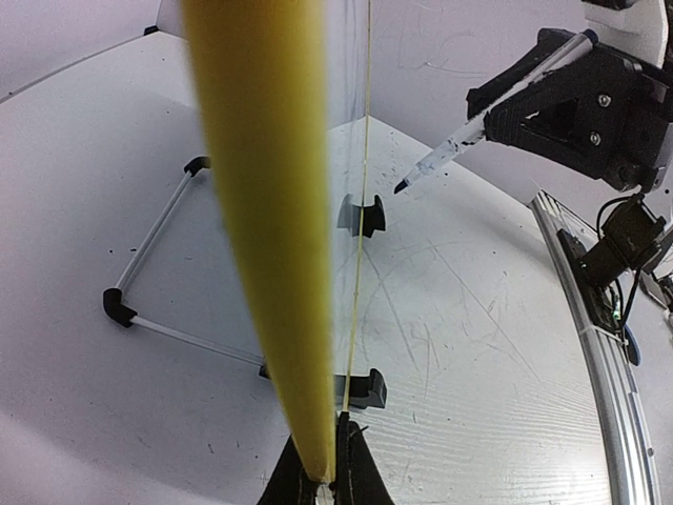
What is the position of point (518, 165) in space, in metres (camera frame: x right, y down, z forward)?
(0.324, -0.135, 0.537)

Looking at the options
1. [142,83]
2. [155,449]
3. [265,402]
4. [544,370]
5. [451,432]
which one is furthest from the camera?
[142,83]

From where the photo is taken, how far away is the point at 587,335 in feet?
1.19

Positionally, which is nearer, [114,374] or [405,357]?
[114,374]

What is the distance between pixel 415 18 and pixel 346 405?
1.544 ft

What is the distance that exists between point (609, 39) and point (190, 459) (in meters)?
0.30

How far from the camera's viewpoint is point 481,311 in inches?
12.21

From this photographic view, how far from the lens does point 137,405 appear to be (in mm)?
153

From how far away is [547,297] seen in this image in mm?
381

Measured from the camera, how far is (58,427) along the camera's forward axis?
0.413ft

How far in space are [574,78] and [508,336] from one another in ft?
0.83

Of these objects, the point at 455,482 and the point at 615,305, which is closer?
the point at 455,482

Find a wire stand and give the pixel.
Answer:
(146, 244)

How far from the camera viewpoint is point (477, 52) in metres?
0.43

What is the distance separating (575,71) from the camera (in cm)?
11.8

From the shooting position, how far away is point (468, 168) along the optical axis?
0.57m

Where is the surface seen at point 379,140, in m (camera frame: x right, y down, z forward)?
(0.066, -0.135, 0.444)

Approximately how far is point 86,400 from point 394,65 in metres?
0.51
